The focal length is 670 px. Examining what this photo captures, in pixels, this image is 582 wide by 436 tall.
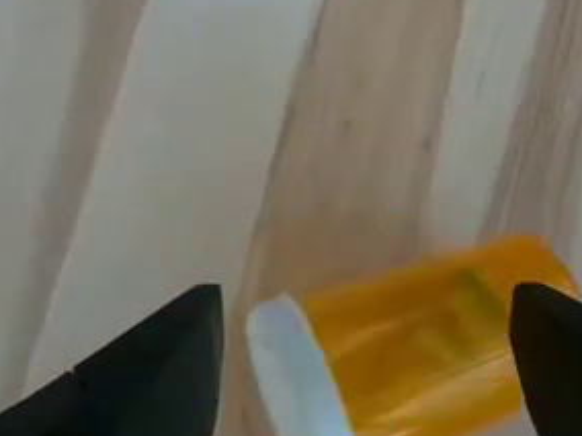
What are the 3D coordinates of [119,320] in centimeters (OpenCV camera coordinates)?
(-4.0, 2.4, 16.0)

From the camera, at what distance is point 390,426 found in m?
0.128

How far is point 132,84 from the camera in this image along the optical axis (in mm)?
171

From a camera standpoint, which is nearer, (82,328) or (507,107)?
(82,328)

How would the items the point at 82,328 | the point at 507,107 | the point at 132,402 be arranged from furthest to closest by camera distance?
the point at 507,107
the point at 82,328
the point at 132,402

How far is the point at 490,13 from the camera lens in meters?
0.188

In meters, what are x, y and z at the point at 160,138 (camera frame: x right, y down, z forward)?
(-0.033, -0.020, 0.169)

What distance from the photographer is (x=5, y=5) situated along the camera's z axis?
0.557 feet

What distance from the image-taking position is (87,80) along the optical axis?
0.555 ft

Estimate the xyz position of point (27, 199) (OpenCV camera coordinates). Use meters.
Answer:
(-0.063, -0.005, 0.162)

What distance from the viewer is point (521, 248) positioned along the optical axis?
5.82 inches

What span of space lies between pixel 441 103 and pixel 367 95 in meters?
0.021

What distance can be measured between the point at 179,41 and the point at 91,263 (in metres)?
0.061

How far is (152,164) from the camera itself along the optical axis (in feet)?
0.550

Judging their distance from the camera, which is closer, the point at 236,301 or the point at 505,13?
the point at 236,301

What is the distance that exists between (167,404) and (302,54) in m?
0.123

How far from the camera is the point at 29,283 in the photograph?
0.158m

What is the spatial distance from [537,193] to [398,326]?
0.072 metres

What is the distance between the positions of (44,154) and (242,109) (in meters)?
0.050

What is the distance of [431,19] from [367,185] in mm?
53

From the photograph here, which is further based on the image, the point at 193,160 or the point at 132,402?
the point at 193,160

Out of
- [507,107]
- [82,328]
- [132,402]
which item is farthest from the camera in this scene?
[507,107]

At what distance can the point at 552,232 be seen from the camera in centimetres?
17.8
